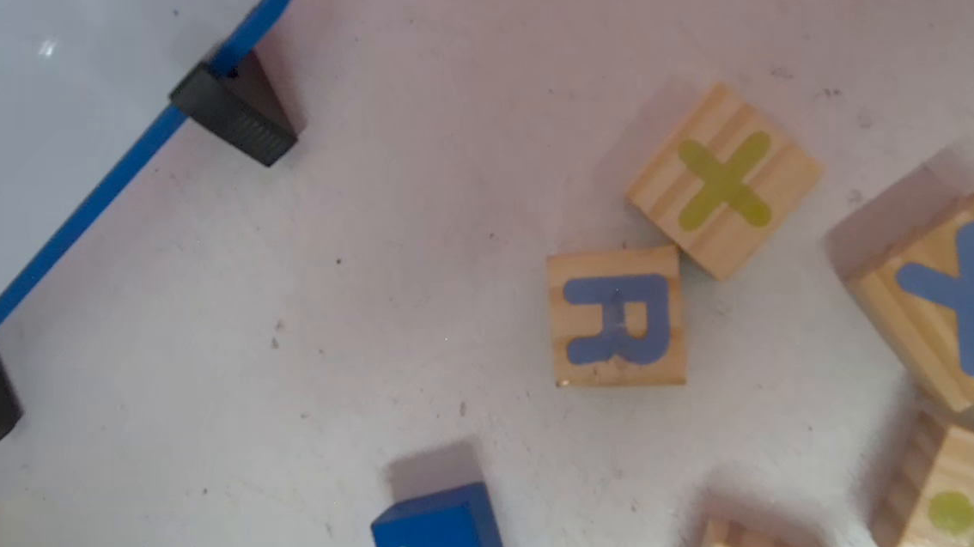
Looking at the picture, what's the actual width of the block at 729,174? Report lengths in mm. ~29 millimeters
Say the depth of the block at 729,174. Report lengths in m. ~0.125 meters
